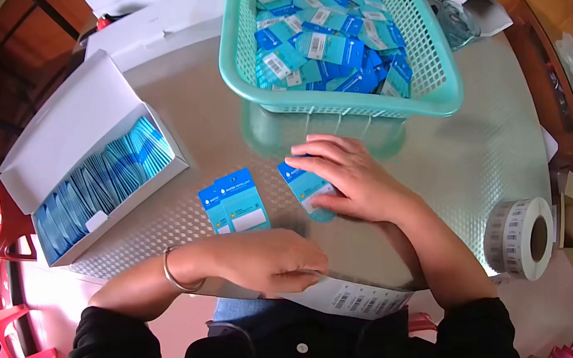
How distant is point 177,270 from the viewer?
0.740 feet

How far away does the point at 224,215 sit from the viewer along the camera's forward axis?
31.3 cm

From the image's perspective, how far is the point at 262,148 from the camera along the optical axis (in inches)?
17.16

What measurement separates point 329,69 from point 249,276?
0.273 m

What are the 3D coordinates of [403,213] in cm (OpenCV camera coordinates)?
(13.5, 3.7, 26.9)

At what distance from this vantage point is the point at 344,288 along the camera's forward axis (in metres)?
0.264

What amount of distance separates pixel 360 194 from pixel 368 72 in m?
0.171

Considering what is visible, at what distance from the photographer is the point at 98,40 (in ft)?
0.994

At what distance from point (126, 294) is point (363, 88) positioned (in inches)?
15.24

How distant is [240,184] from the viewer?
0.317 meters

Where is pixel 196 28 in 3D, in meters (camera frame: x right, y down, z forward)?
(-0.125, -0.228, 0.314)

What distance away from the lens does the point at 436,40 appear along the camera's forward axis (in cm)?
27.6

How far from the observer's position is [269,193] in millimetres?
325

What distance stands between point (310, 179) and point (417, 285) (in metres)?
0.243

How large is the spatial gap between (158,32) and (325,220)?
36.8 cm

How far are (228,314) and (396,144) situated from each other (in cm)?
41.0

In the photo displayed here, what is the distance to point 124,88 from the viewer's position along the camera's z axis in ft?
0.864

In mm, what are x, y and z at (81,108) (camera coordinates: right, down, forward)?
(-267, -102, 249)
